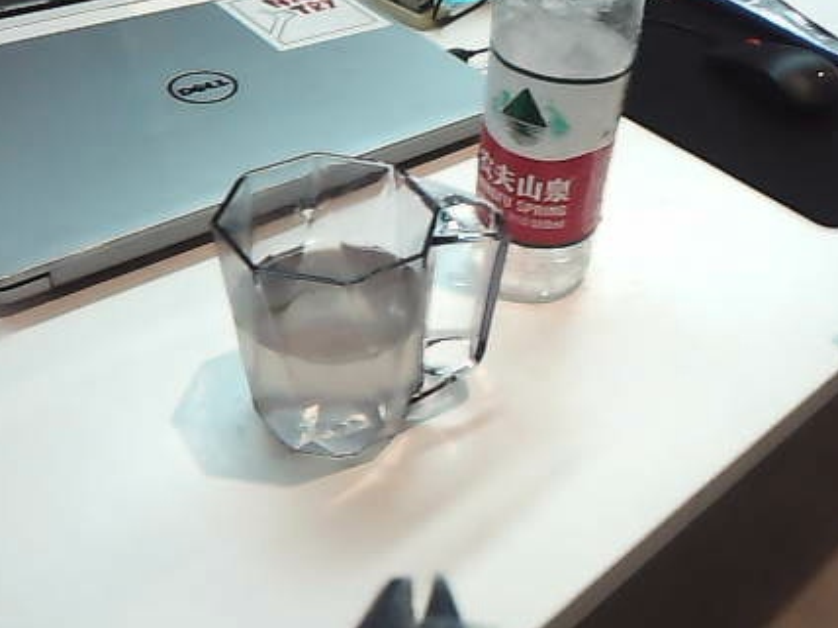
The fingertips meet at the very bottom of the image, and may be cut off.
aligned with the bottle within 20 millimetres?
no
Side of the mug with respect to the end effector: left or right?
left
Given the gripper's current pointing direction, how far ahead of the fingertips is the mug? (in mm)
191 millimetres
